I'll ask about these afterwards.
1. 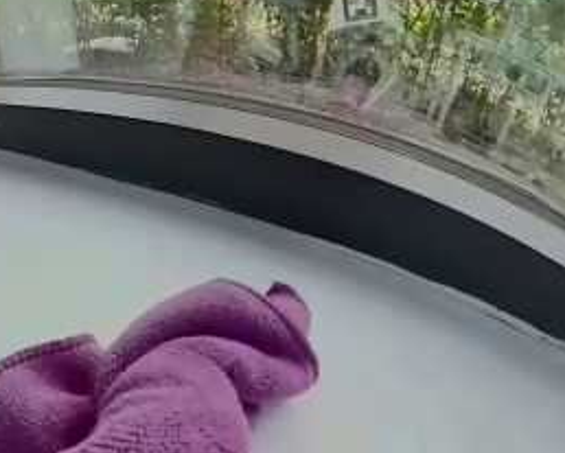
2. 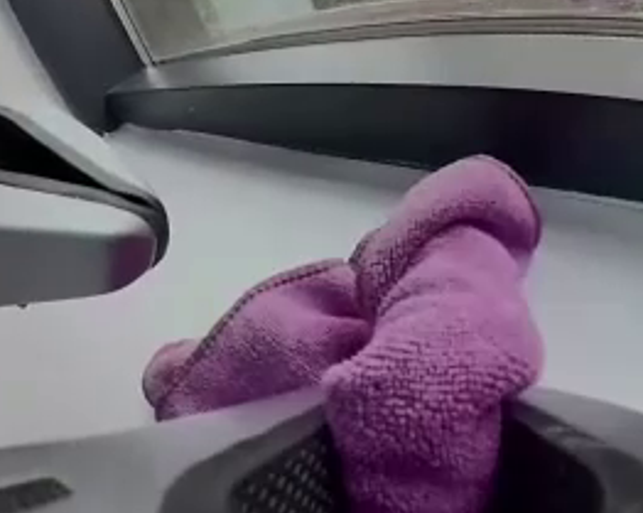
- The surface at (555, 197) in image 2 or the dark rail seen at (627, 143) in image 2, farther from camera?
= surface at (555, 197) in image 2
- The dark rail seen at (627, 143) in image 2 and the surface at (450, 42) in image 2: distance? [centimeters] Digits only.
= 11.1
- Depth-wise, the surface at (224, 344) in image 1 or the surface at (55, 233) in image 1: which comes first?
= surface at (224, 344) in image 1
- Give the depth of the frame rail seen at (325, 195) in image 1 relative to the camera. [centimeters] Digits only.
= 20.9
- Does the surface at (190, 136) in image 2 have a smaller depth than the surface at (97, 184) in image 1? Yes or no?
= No
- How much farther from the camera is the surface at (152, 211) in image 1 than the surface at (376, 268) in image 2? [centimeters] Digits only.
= 10.9
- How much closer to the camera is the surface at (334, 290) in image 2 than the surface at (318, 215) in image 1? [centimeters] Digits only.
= 9.0
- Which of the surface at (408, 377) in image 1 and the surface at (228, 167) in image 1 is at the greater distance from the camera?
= surface at (228, 167) in image 1
